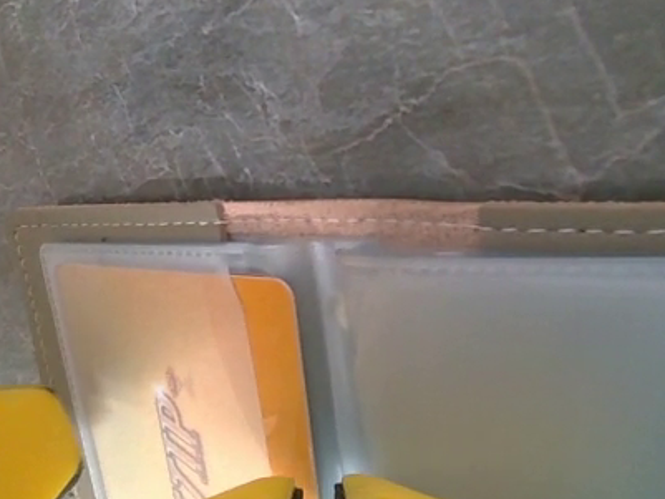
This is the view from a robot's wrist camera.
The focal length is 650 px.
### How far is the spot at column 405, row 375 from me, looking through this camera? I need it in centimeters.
8.8 cm

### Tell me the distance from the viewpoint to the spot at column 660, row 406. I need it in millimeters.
71 mm

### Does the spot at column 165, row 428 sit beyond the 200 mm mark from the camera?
No

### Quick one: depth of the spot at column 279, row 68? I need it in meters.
0.094 m

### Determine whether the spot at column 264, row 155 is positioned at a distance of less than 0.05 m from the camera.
No

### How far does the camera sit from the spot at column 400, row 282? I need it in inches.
3.4 in

